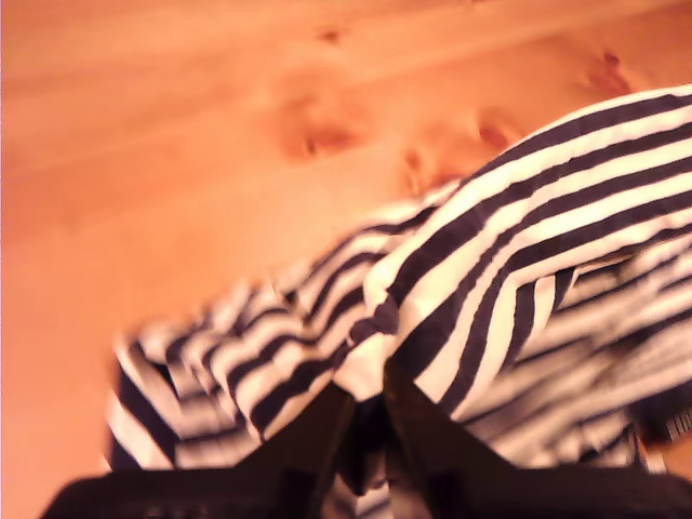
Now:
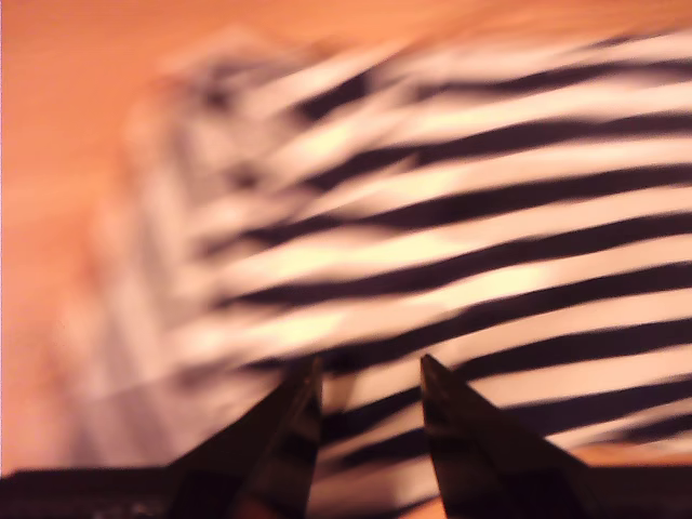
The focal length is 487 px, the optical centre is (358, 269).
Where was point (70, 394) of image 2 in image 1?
out of view
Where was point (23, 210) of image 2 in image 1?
out of view
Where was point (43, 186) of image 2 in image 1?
out of view
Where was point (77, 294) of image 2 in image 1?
out of view
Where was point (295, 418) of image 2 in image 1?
on the gripper
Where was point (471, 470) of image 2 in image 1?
on the gripper
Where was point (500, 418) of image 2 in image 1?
on the gripper
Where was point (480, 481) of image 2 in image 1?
on the gripper
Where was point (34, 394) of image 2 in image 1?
out of view
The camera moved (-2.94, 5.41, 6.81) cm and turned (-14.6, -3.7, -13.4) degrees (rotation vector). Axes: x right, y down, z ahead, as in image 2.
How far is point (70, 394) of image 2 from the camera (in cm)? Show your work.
Match in image 1: out of view, so can't triangulate
Depth by eye ≈ 17.4 cm
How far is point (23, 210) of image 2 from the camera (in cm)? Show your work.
Match in image 1: out of view, so can't triangulate
Depth by eye ≈ 17.5 cm
